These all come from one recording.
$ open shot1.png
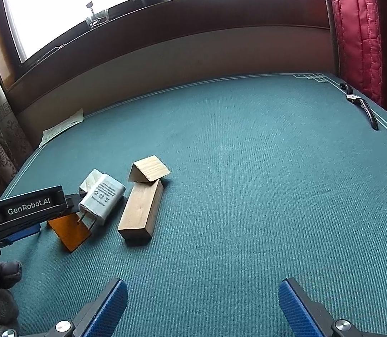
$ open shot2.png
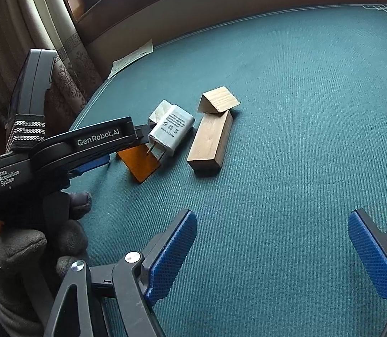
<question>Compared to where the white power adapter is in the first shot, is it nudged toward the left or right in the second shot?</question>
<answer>right</answer>
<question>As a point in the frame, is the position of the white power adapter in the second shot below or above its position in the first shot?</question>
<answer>above</answer>
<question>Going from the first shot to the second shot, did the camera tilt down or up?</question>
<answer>down</answer>
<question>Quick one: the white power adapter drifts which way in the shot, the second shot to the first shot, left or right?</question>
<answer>left</answer>
